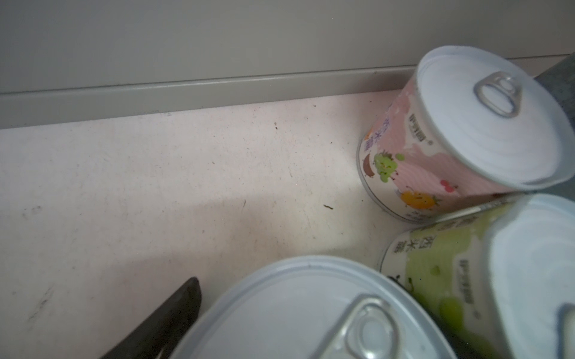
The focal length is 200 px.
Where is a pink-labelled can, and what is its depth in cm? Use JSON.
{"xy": [472, 137], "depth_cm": 8.5}
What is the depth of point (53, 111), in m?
0.113
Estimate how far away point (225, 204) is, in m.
0.118
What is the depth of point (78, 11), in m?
0.082
